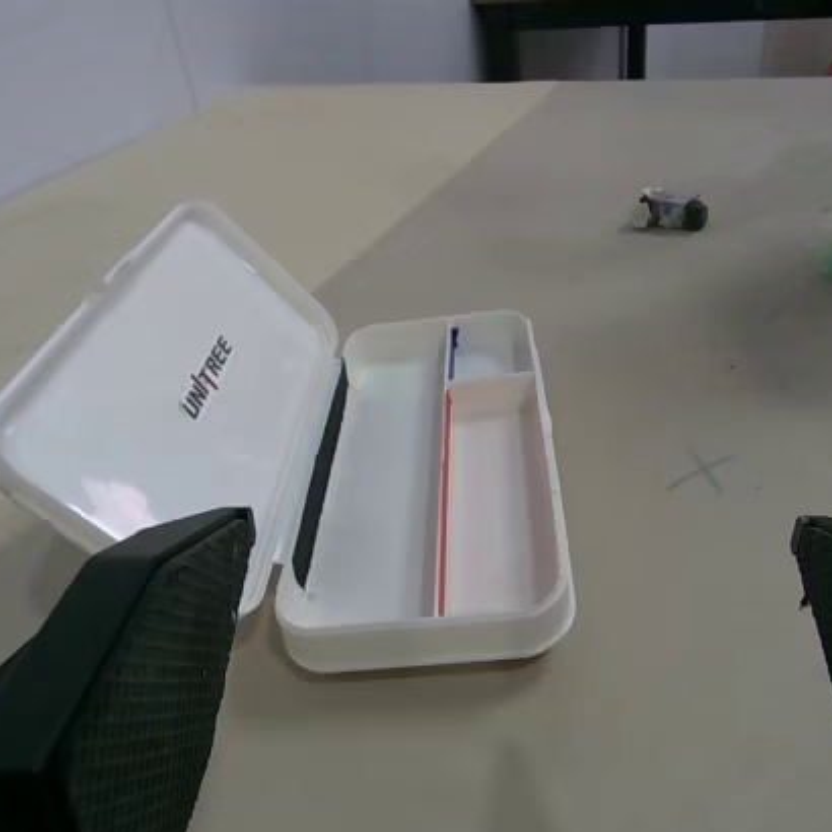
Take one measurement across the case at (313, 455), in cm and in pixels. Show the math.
Actual size ≈ 15.5 cm
Endpoints: (35, 357), (567, 545)
Size in the image = √((567 − 35)² + (545 − 357)²) = 564 px
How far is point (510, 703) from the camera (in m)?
0.224
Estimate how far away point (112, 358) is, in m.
0.228
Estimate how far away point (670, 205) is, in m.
0.477
